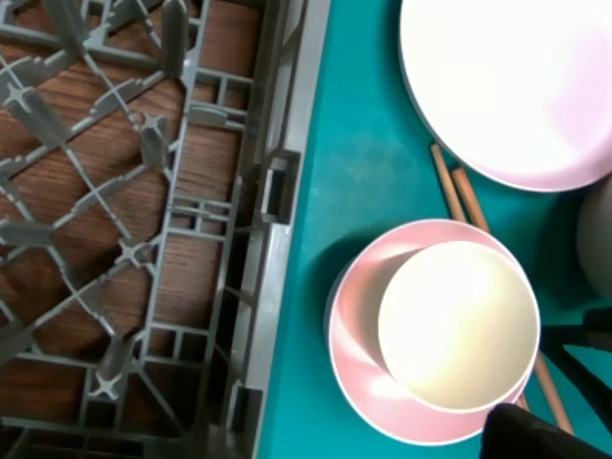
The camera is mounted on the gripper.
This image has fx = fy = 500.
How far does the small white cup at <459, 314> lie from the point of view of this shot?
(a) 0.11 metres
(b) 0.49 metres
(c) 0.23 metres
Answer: (c) 0.23 metres
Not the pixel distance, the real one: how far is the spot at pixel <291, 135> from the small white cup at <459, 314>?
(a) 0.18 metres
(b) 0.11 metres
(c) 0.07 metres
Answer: (b) 0.11 metres
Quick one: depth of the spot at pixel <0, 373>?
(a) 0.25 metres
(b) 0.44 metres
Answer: (a) 0.25 metres
